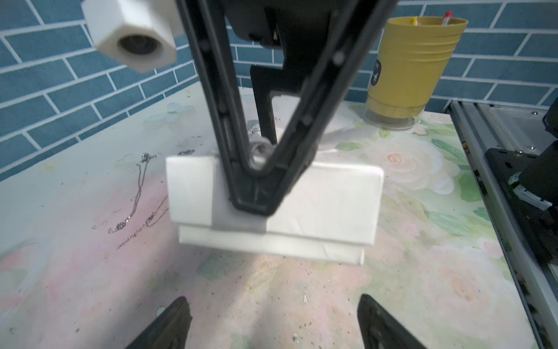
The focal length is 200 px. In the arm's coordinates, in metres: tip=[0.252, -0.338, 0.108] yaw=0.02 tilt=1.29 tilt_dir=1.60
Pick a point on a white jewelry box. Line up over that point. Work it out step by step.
White jewelry box: at (325, 205)
Going straight down, the gripper lands at: (276, 344)
Offset right in the picture ≈ 0.020 m
Offset up in the picture ≈ 0.010 m
Picture right, in the arm's axes = (cos(yaw), sin(yaw)) = (cos(0.02), sin(0.02)) = (1.000, 0.020)
Picture up, in the arm's axes = (-sin(yaw), cos(yaw)) = (-0.020, 1.000)
Move = offset right · picture right + offset up · picture up = 0.020 · (1.000, 0.020) + 0.010 · (-0.020, 1.000) = (0.020, 0.010) m
Goal = tip + move = (0.252, -0.338) + (0.020, 0.010) = (0.272, -0.328) m
Distance to move = √(0.020² + 0.010²) = 0.022 m
Lined up before moving (within 0.02 m)? 0.022 ≥ 0.02, so no
